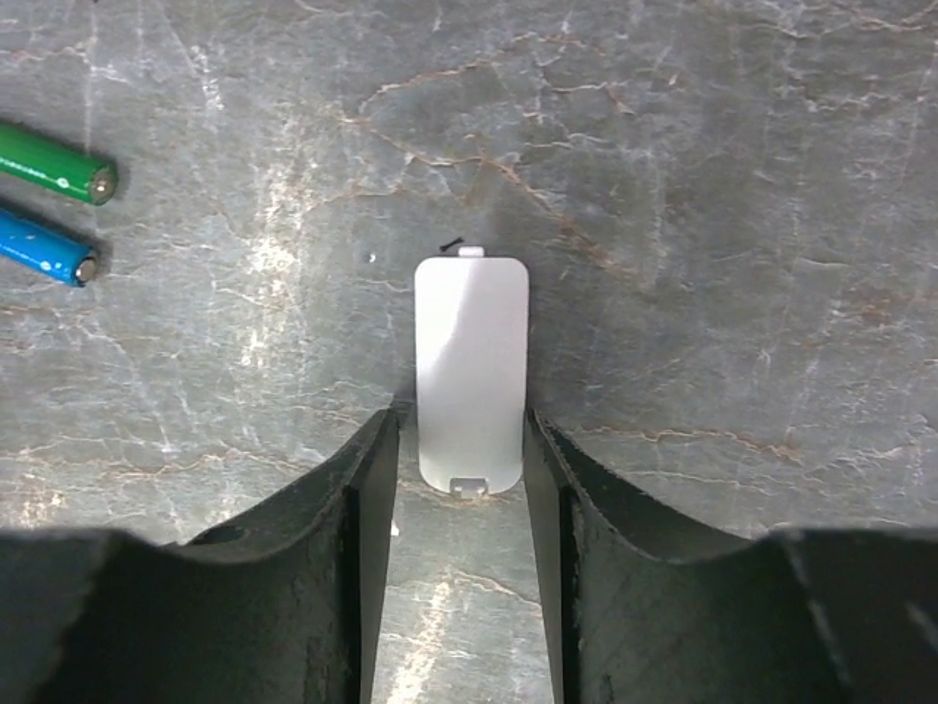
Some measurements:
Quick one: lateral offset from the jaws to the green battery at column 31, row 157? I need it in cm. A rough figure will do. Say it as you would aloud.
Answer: Left: nine centimetres.
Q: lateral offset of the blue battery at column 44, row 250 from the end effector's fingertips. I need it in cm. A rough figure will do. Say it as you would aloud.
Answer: Left: ten centimetres.
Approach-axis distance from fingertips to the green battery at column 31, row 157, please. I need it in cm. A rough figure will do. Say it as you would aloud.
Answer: Three centimetres.
